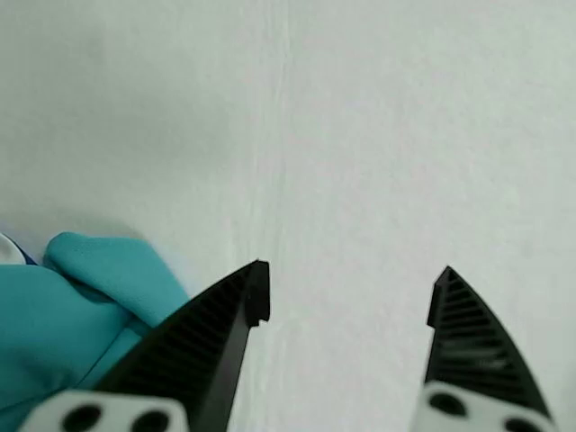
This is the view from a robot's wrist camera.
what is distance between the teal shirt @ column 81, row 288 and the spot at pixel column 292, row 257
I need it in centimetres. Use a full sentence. The 3D distance between the teal shirt @ column 81, row 288 and the spot at pixel column 292, row 257 comes to 11.3 centimetres.
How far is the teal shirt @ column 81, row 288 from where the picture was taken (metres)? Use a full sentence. Relative to the camera, the teal shirt @ column 81, row 288 sits at a depth of 0.206 metres.
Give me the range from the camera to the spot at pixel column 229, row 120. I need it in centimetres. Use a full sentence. Measured from the camera, the spot at pixel column 229, row 120 is 24.2 centimetres away.
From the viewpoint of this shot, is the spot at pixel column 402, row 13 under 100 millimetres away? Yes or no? No
